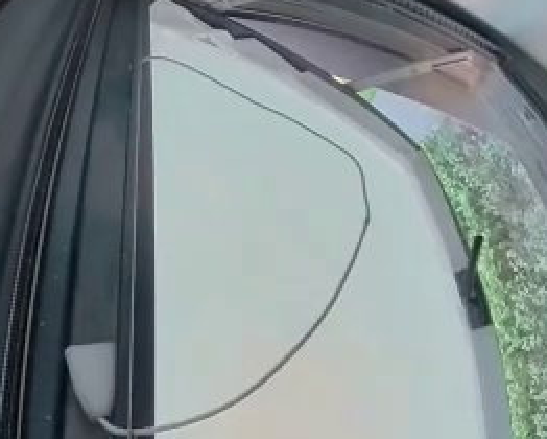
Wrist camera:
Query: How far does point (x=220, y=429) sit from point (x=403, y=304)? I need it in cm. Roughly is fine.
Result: They're about 37 cm apart.
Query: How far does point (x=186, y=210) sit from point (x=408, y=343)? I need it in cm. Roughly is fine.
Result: They're about 35 cm apart.
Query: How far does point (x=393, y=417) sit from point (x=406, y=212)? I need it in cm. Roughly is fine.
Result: They're about 43 cm apart.
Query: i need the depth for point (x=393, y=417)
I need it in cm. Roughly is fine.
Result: 34 cm.
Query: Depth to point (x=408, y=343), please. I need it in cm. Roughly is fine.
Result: It's roughly 44 cm from the lens.
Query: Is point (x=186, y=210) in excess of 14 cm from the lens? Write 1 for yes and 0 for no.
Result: 1
